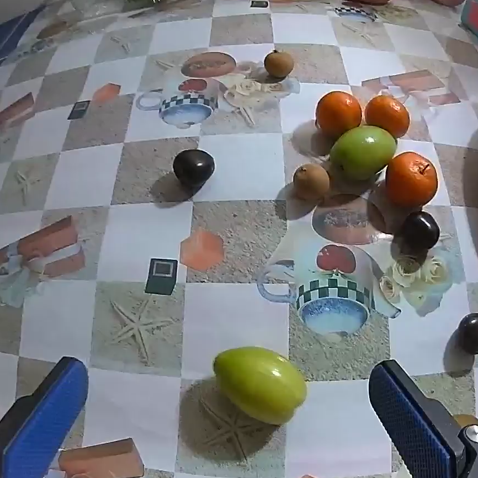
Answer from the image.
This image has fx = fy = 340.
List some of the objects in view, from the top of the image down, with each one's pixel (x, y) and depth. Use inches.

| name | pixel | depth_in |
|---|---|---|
| small brown longan | [311, 181] | 8.5 |
| green jujube fruit | [263, 383] | 6.5 |

